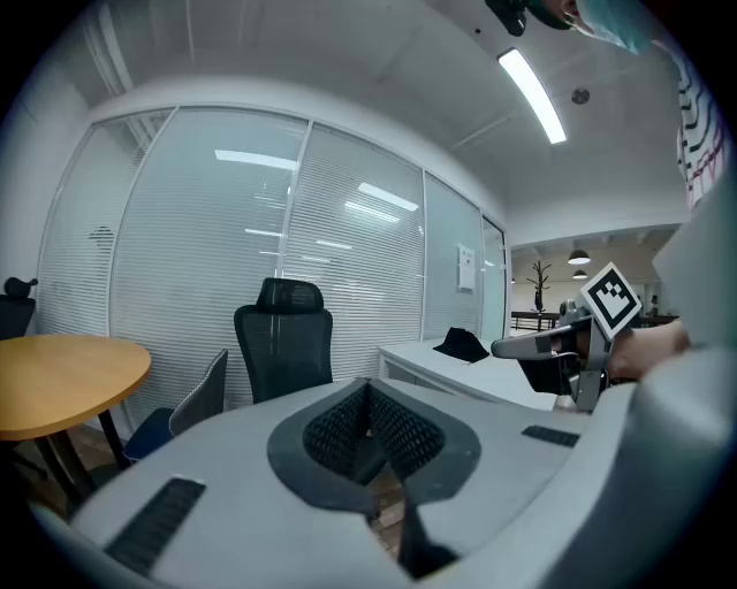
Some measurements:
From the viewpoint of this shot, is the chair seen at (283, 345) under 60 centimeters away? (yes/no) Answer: no
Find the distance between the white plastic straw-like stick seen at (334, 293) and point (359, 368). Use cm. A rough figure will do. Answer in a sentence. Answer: I don't see any white plastic straw-like stick in this image.
